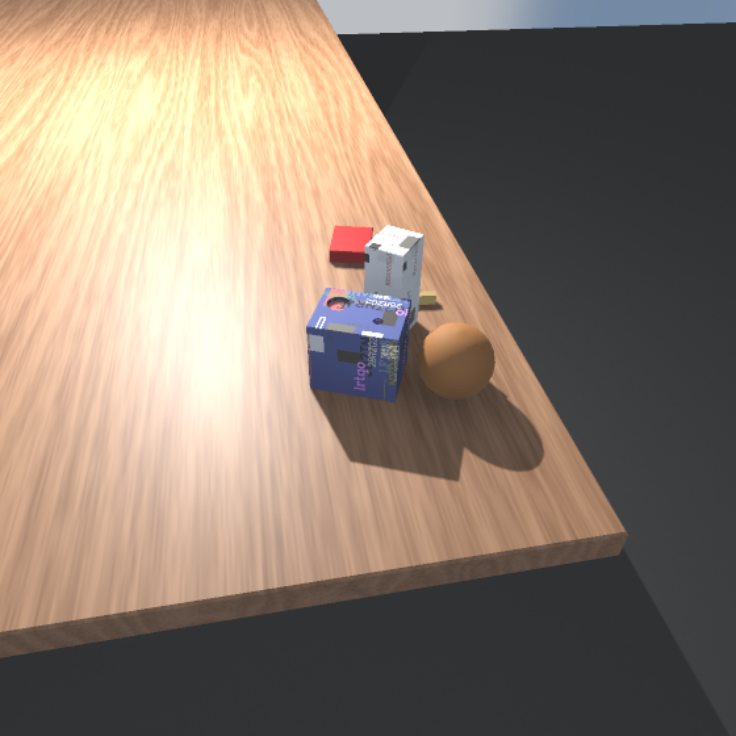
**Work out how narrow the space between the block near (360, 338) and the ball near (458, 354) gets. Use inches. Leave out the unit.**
0.5

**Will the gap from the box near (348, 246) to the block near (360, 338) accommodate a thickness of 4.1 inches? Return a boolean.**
True

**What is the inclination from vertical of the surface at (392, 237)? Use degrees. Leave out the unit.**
90

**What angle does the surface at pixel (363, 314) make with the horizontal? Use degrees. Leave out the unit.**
0

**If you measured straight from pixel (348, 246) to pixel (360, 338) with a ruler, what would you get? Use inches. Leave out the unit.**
9.5

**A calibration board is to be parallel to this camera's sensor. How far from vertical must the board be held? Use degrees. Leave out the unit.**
41

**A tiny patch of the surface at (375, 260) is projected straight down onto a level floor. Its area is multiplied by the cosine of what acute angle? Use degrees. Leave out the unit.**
90

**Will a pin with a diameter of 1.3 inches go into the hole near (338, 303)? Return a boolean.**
False

